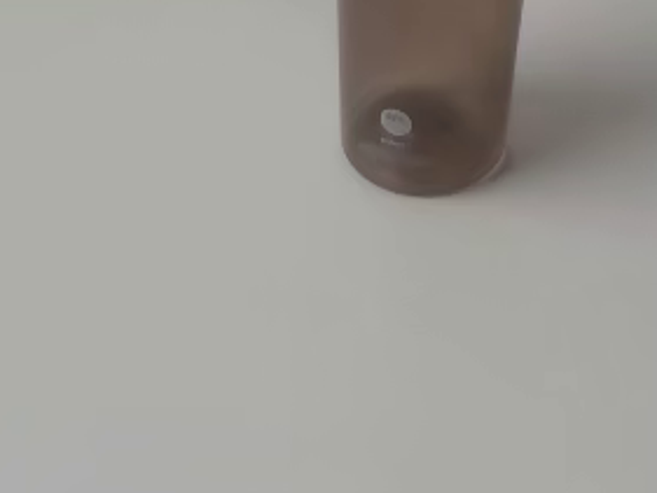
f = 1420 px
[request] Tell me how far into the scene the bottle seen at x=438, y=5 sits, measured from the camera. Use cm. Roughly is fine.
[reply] approx. 45 cm
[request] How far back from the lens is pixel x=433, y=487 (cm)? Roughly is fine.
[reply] approx. 42 cm
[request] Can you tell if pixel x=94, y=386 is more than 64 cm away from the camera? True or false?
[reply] false
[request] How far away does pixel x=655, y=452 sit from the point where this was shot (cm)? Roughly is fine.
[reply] approx. 43 cm
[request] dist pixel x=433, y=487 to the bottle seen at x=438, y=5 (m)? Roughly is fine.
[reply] approx. 0.15 m
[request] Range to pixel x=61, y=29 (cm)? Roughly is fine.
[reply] approx. 57 cm
